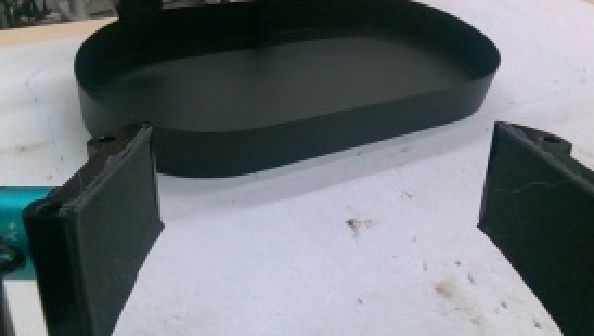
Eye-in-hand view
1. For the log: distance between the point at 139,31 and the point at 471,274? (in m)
0.262 meters
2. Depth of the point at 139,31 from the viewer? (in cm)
32.5 centimeters
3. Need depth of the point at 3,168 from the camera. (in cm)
23.3 centimeters
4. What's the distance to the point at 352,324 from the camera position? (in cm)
19.1 centimeters
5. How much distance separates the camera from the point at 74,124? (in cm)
26.8 centimeters
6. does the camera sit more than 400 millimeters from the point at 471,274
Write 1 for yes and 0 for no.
0
